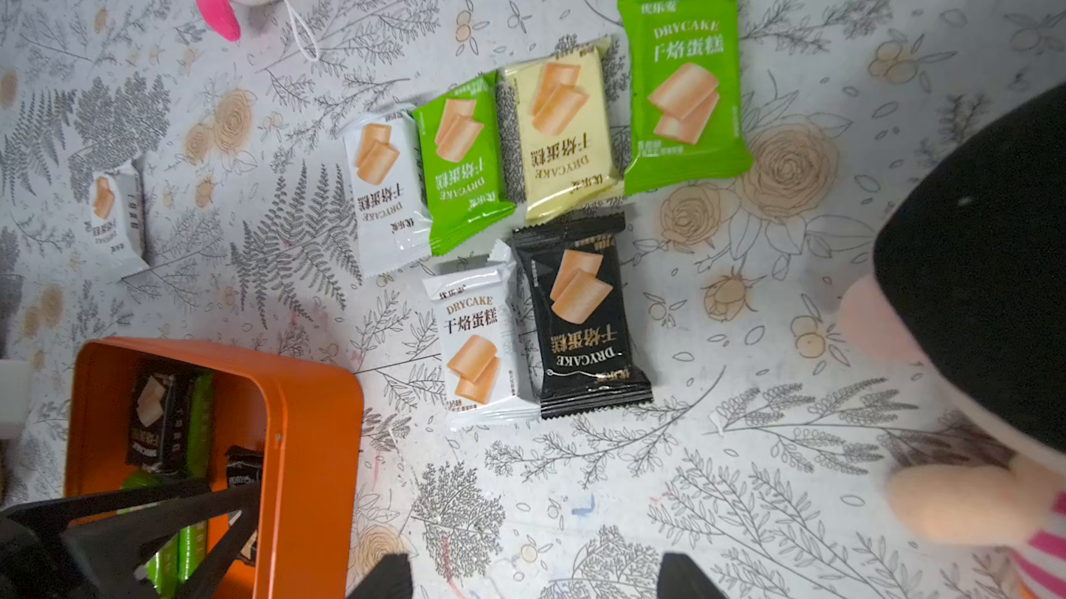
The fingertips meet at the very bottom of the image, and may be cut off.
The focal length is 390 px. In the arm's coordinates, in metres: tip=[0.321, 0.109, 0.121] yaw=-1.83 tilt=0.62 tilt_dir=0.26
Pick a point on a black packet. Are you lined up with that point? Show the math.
Black packet: pixel (592, 376)
Spot straight below the gripper: (609, 476)
Error right in the image ≈ -0.005 m
Error up in the image ≈ 0.045 m
Image right, in the arm's axes = (cos(yaw), sin(yaw)) = (cos(-1.83), sin(-1.83)) = (-0.256, -0.967)
Image up, in the arm's axes = (-sin(yaw), cos(yaw)) = (0.967, -0.256)
Move = error right × image right + error up × image up = -0.005 × (-0.256, -0.967) + 0.045 × (0.967, -0.256) = (0.045, -0.007) m
Target = tip + move = (0.321, 0.109) + (0.045, -0.007) = (0.366, 0.102) m
Distance to move = √(0.045² + (-0.007)²) = 0.046 m
Lined up (within 0.02 m)? 0.046 ≥ 0.02, so no
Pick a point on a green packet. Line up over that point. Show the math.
Green packet: pixel (686, 125)
Spot straight below the gripper: (609, 476)
Error right in the image ≈ 0.038 m
Error up in the image ≈ 0.145 m
Image right, in the arm's axes = (cos(yaw), sin(yaw)) = (cos(-1.83), sin(-1.83)) = (-0.256, -0.967)
Image up, in the arm's axes = (-sin(yaw), cos(yaw)) = (0.967, -0.256)
Move = error right × image right + error up × image up = 0.038 × (-0.256, -0.967) + 0.145 × (0.967, -0.256) = (0.130, -0.074) m
Target = tip + move = (0.321, 0.109) + (0.130, -0.074) = (0.451, 0.035) m
Distance to move = √(0.130² + (-0.074)²) = 0.150 m
Lined up before moving (within 0.02 m)? 0.150 ≥ 0.02, so no
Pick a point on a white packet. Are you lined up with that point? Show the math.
White packet: pixel (381, 137)
Spot straight below the gripper: (609, 476)
Error right in the image ≈ -0.123 m
Error up in the image ≈ 0.171 m
Image right, in the arm's axes = (cos(yaw), sin(yaw)) = (cos(-1.83), sin(-1.83)) = (-0.256, -0.967)
Image up, in the arm's axes = (-sin(yaw), cos(yaw)) = (0.967, -0.256)
Move = error right × image right + error up × image up = -0.123 × (-0.256, -0.967) + 0.171 × (0.967, -0.256) = (0.197, 0.075) m
Target = tip + move = (0.321, 0.109) + (0.197, 0.075) = (0.518, 0.184) m
Distance to move = √(0.197² + 0.075²) = 0.211 m
Lined up (within 0.02 m)? 0.211 ≥ 0.02, so no
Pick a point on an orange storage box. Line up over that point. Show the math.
Orange storage box: pixel (288, 403)
Spot straight below the gripper: (609, 476)
Error right in the image ≈ -0.154 m
Error up in the image ≈ 0.033 m
Image right, in the arm's axes = (cos(yaw), sin(yaw)) = (cos(-1.83), sin(-1.83)) = (-0.256, -0.967)
Image up, in the arm's axes = (-sin(yaw), cos(yaw)) = (0.967, -0.256)
Move = error right × image right + error up × image up = -0.154 × (-0.256, -0.967) + 0.033 × (0.967, -0.256) = (0.071, 0.140) m
Target = tip + move = (0.321, 0.109) + (0.071, 0.140) = (0.392, 0.249) m
Distance to move = √(0.071² + 0.140²) = 0.157 m
Lined up before moving (within 0.02 m)? 0.157 ≥ 0.02, so no
